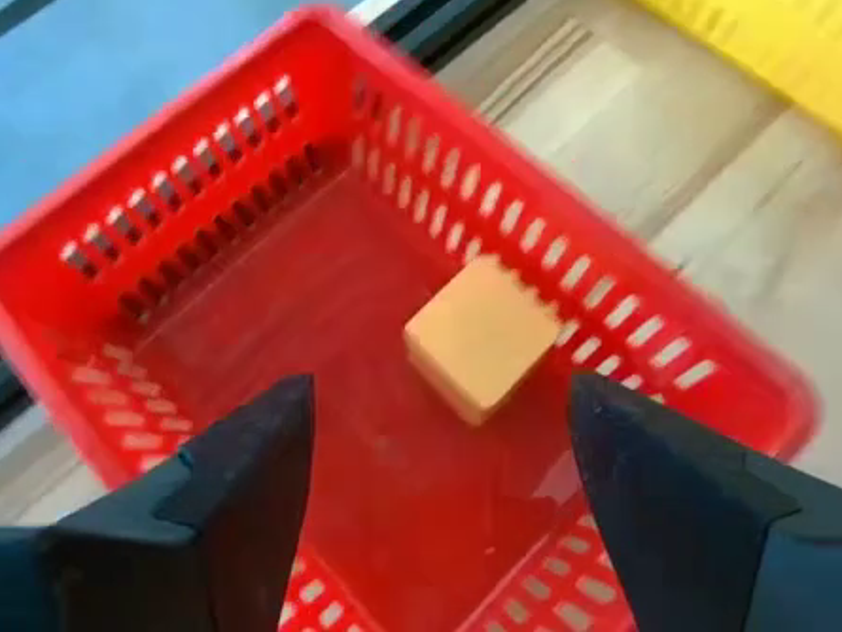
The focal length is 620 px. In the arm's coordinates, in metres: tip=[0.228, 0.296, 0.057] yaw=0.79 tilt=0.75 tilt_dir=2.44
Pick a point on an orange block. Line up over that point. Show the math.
Orange block: pixel (483, 337)
Where the gripper would land: (447, 458)
Gap right in the image ≈ 0.009 m
Gap up in the image ≈ 0.025 m
Image right, in the arm's axes = (cos(yaw), sin(yaw)) = (cos(0.79), sin(0.79)) = (0.704, 0.710)
Image up, in the arm's axes = (-sin(yaw), cos(yaw)) = (-0.710, 0.704)
Move = gap right · image right + gap up · image up = 0.009 · (0.704, 0.710) + 0.025 · (-0.710, 0.704) = (-0.011, 0.024) m
Target = tip + move = (0.228, 0.296) + (-0.011, 0.024) = (0.217, 0.320) m
Distance to move = √((-0.011)² + 0.024²) = 0.026 m
Lined up to begin with (within 0.02 m)? 0.026 ≥ 0.02, so no
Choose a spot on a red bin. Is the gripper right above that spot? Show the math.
Red bin: pixel (165, 235)
Where the gripper would land: (447, 458)
Gap right in the image ≈ -0.078 m
Gap up in the image ≈ 0.058 m
Image right, in the arm's axes = (cos(yaw), sin(yaw)) = (cos(0.79), sin(0.79)) = (0.704, 0.710)
Image up, in the arm's axes = (-sin(yaw), cos(yaw)) = (-0.710, 0.704)
Move = gap right · image right + gap up · image up = -0.078 · (0.704, 0.710) + 0.058 · (-0.710, 0.704) = (-0.096, -0.015) m
Target = tip + move = (0.228, 0.296) + (-0.096, -0.015) = (0.132, 0.281) m
Distance to move = √((-0.096)² + (-0.015)²) = 0.097 m
Lined up (within 0.02 m)? 0.097 ≥ 0.02, so no
